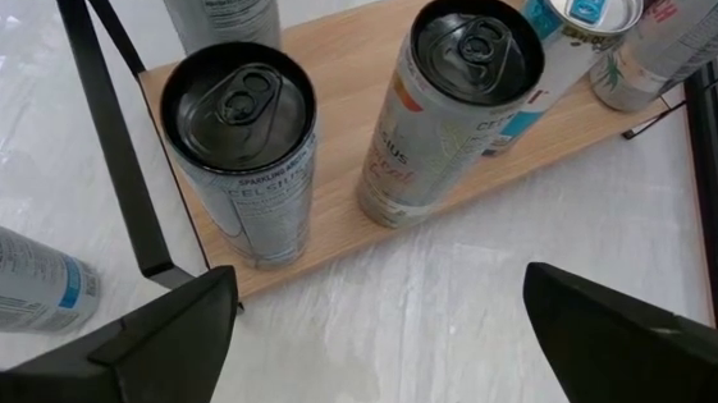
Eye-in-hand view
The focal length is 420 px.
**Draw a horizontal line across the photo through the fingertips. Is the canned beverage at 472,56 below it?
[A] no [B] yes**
[A]

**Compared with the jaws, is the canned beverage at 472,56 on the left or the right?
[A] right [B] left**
[A]

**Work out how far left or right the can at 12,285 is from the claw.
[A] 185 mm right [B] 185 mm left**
[B]

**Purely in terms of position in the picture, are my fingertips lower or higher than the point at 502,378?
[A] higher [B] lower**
[A]

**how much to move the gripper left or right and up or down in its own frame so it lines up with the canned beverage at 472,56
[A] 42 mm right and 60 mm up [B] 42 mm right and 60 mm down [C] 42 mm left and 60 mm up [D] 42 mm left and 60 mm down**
[A]

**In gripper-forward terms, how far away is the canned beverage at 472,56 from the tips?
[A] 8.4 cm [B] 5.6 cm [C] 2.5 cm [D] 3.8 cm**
[A]

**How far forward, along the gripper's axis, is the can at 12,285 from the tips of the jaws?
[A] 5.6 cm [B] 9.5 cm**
[B]

